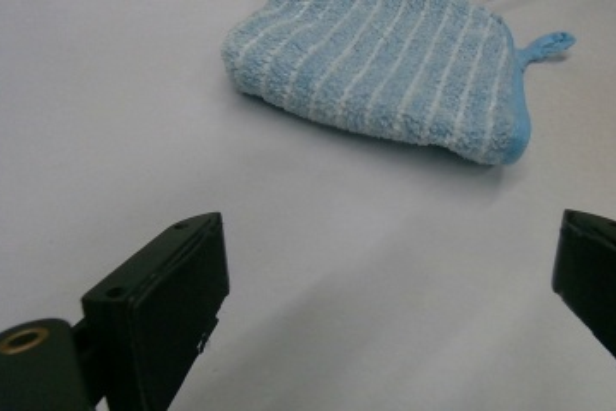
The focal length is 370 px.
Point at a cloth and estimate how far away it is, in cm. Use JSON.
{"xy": [382, 72], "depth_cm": 19.3}
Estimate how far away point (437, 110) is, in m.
0.174
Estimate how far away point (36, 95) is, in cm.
18.7
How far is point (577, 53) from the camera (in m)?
0.273
